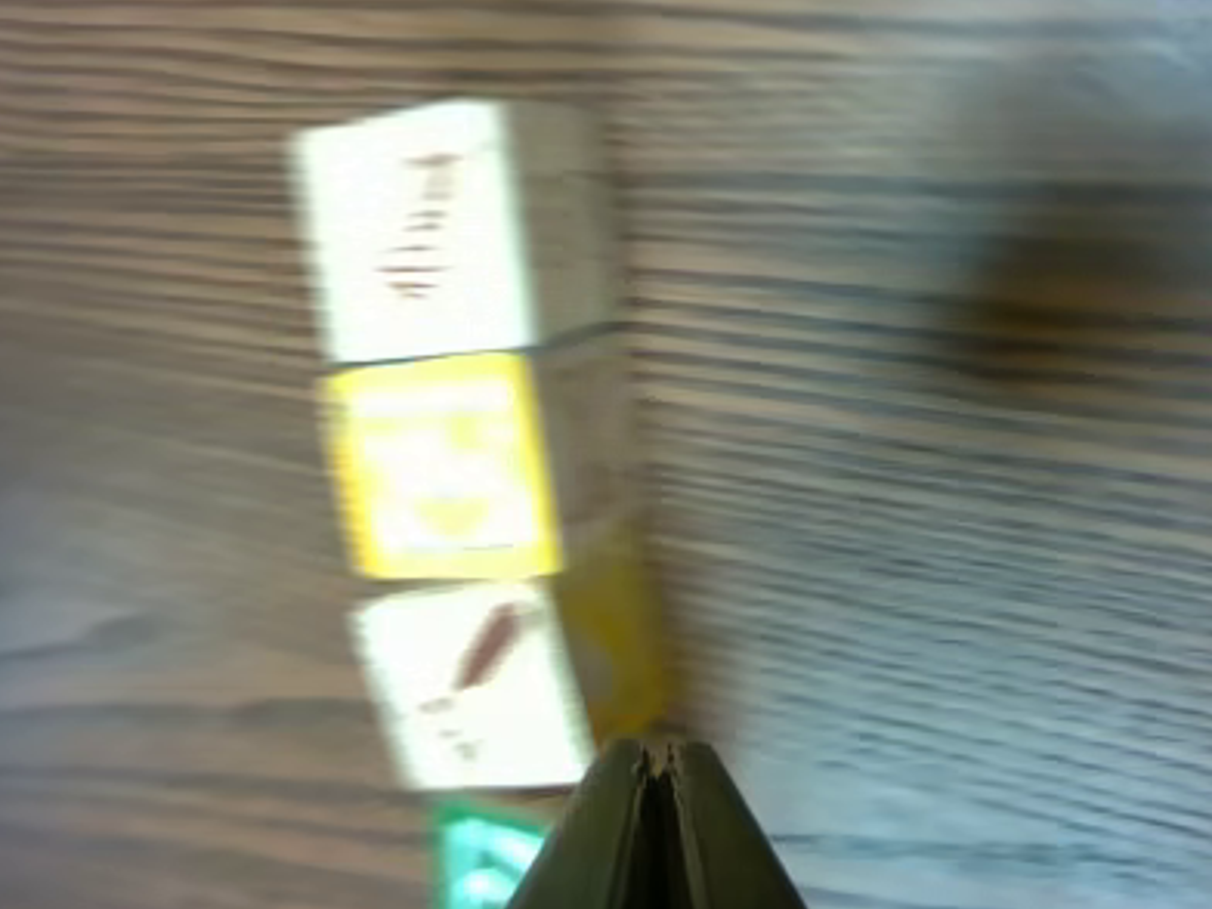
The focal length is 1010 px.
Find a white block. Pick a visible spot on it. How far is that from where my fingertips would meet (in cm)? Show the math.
Where the fingertips would meet: pixel (651, 794), depth: about 9.5 cm
White block: pixel (452, 193), depth: about 12.2 cm
Ahead = object depth - fingertip depth = 12.2 - 9.5 = 2.7 cm
Right of the fingertips: about -2.4 cm
Down from the fingertips: about -6.3 cm
Distance = sqrt(ahead^2 + right^2 + down^2) = sqrt(2.7^2 + (-2.4)^2 + (-6.3)^2) = 7.3 cm
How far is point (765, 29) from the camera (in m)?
0.133
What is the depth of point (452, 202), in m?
0.122
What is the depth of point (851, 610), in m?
0.146
